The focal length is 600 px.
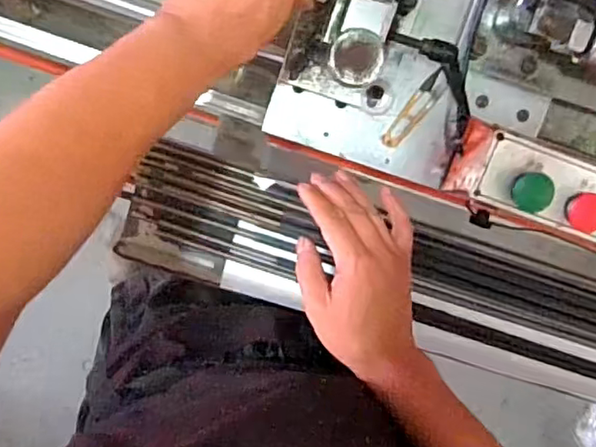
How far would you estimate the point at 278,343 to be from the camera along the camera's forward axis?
0.52m

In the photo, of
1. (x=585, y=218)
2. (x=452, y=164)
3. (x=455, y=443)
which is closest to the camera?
(x=455, y=443)

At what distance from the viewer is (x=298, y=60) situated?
2.088 feet

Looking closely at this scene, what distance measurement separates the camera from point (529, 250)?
2.997 feet

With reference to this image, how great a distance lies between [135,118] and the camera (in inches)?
14.52

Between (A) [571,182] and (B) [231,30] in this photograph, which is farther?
(A) [571,182]

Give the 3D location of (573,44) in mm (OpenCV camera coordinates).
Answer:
(235, -153, 518)

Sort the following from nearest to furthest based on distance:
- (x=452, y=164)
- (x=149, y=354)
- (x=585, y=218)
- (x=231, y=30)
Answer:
(x=231, y=30)
(x=149, y=354)
(x=585, y=218)
(x=452, y=164)

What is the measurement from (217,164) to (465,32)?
0.987 ft

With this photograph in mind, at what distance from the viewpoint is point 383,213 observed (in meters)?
0.52

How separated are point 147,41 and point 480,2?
15.87 inches

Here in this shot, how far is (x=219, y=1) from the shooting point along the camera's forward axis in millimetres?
416

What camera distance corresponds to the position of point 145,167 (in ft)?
2.14

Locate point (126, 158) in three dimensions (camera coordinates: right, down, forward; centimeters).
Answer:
(-10.7, -4.0, 37.1)

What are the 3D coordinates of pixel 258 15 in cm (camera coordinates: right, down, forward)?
(-2.8, -14.7, 42.3)

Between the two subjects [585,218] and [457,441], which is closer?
[457,441]

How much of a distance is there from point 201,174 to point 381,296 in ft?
0.93

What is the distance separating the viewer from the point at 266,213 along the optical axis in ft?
2.20

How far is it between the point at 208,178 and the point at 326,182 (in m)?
0.19

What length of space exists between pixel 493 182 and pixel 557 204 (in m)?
0.08

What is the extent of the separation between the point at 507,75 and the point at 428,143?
0.11 meters

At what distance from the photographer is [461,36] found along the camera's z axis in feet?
2.10

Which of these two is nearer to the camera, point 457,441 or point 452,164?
point 457,441
